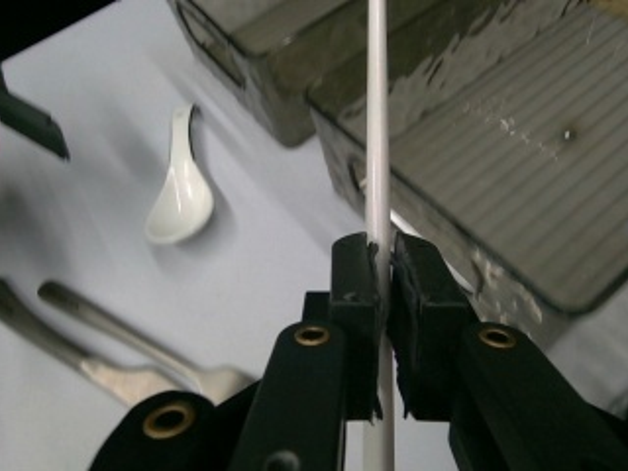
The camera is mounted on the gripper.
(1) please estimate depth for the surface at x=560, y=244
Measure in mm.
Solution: The depth is 217 mm.
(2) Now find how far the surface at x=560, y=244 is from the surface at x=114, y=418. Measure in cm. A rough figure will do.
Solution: 25 cm
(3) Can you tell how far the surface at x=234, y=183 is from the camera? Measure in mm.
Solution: Approximately 286 mm.
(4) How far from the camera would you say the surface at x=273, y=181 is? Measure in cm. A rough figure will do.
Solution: Estimated at 28 cm.
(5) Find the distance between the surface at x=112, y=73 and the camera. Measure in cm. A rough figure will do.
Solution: Estimated at 38 cm.
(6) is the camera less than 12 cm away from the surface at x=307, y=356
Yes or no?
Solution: Yes
